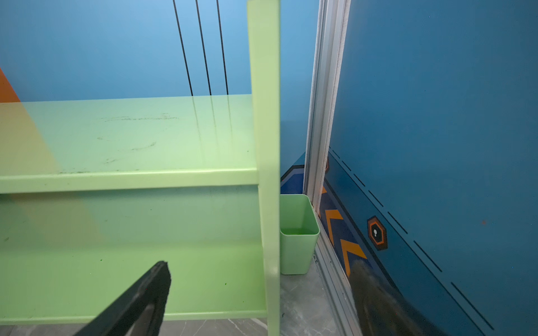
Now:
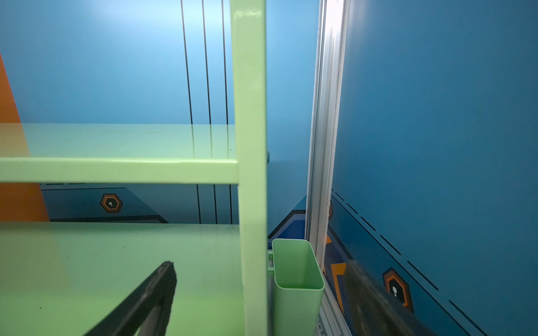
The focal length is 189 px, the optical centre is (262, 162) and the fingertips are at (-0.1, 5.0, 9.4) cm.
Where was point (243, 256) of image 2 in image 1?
[261, 232]
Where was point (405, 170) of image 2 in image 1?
[395, 138]
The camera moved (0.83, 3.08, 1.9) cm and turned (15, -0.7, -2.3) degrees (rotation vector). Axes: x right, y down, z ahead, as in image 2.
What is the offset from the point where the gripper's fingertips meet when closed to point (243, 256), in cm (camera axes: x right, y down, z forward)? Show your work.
Same point in image 1: (261, 232)
Lens distortion: small
With the camera's turn undone = (261, 232) rotated by (-15, 0.7, 2.3) degrees = (259, 296)
Disparity in y = 296 − 256 = 40 px
Pixels from centre = 296 − 162 = 134 px
Depth = (focal length × move down − pixels from centre × move ahead) / disparity = (189 × 3.08 − 134 × 1.9) / 40 = (582.12 − 254.6) / 40 = 327.52 / 40 = 8.2 cm
Right of the camera ≈ -0.8 cm
Down from the camera ≈ 3.8 cm
Offset = (right, down, depth) − fingertips = (-0.8, 3.8, 8.2) − (-0.1, 5.0, 9.4) = (-0.7, -1.2, -1.2) cm
Would the fingertips close on that exact spot? maybe
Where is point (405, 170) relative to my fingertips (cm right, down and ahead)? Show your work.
Same point in image 1: (395, 138)
Lens distortion: small, but non-square pixels can throw off triangulation
Depth ≈ 21.1 cm
Right of the camera = (x − centre x) × depth / focal length = (405 − 262) × 21.1 / 189 = 16.0 cm
Down from the camera = (y − centre y) × depth / focal length = (170 − 162) × 21.1 / 189 = 0.9 cm
Offset = (right, down, depth) − fingertips = (16.0, 0.9, 21.1) − (-0.1, 5.0, 9.4) = (16.1, -4.1, 11.7) cm
Would the fingertips close on that exact spot? no
